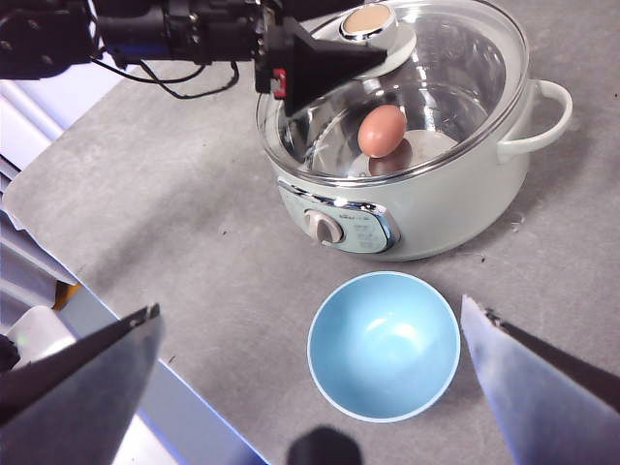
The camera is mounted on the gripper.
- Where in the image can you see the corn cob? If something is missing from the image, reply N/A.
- N/A
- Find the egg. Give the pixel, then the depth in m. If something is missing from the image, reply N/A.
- column 382, row 130, 0.426 m
